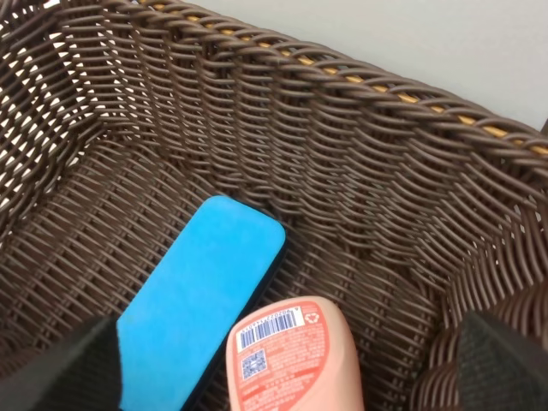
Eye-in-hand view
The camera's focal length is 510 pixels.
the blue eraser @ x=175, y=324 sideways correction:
5.3 centimetres to the left
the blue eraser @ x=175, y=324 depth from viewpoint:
25.8 centimetres
